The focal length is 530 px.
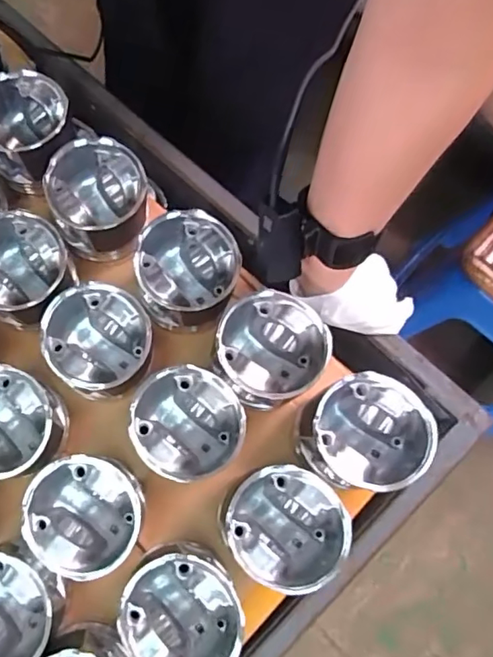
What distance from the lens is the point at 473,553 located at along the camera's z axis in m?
1.137

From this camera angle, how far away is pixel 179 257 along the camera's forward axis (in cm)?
51.8

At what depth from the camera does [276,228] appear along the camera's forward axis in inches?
16.84

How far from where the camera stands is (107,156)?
1.626 feet

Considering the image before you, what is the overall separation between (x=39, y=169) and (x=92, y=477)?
0.301 meters

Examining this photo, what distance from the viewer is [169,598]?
0.436 m

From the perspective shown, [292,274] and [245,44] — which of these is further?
[245,44]

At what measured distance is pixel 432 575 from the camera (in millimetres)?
1124

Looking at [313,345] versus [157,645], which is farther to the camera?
[313,345]

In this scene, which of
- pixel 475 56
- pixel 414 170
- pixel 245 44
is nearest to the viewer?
pixel 475 56

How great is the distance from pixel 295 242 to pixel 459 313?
549mm

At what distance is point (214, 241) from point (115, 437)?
8.16 inches

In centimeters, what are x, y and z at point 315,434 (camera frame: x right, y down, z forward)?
(5.0, 8.7, 44.5)

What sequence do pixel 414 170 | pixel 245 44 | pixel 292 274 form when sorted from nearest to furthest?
pixel 414 170 → pixel 292 274 → pixel 245 44

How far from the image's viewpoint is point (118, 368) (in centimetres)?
48.2

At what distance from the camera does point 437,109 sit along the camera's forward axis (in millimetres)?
328

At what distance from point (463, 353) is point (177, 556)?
1049mm

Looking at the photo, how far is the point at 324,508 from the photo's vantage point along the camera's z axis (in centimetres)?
42.9

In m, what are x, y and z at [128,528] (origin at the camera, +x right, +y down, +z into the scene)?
(-0.105, 0.174, 0.440)

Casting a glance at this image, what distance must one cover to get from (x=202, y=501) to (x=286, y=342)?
16.8cm

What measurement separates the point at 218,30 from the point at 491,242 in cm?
48.9

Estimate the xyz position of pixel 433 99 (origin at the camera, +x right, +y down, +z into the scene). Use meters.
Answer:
(0.097, -0.125, 0.323)

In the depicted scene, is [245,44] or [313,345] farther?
[245,44]
